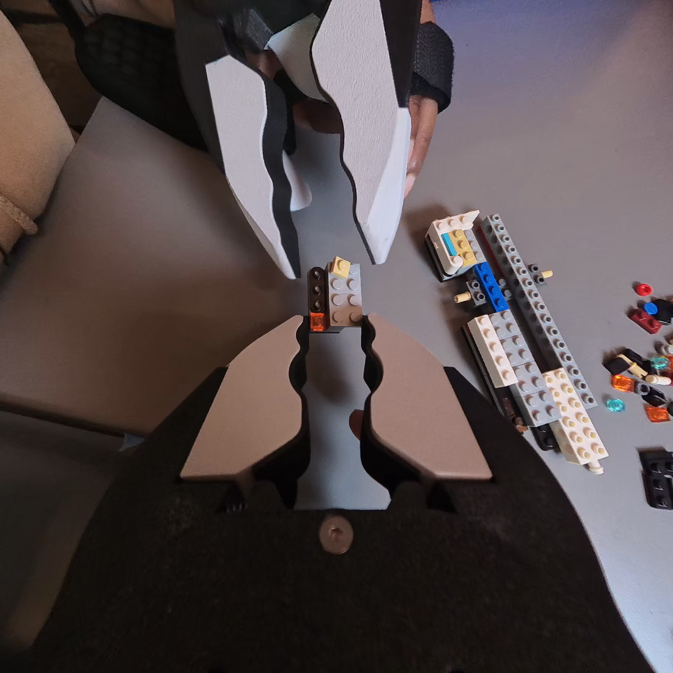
Distance (the black plate at (659,480), the long main build at (517,346)): 0.102 m
the grey table at (546,145) camera range: 0.218 m
the long main build at (517,346) depth estimate: 0.159 m
measured distance the spot at pixel (230,59) to the grey table at (546,145): 0.232 m
line length the spot at pixel (633,466) to the spot at pixel (85,434): 0.302 m
farther from camera (the spot at pixel (230,59) vs the spot at pixel (475,281)): the spot at pixel (475,281)
viewer distance to the black plate at (659,480): 0.152 m
camera proximity the spot at pixel (577,251) vs the spot at pixel (85,434): the spot at pixel (85,434)
